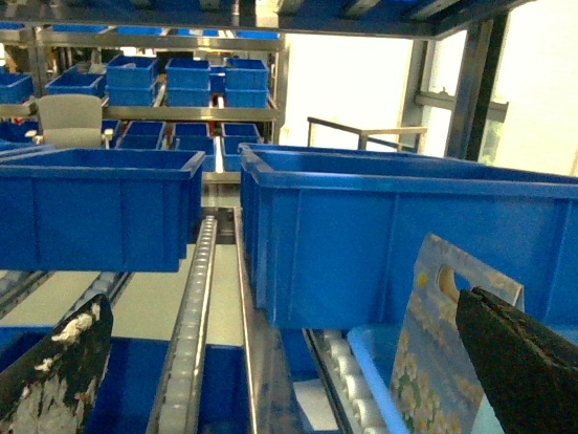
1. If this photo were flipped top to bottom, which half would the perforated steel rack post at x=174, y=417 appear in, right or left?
Left
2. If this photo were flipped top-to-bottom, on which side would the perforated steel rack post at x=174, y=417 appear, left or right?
Left
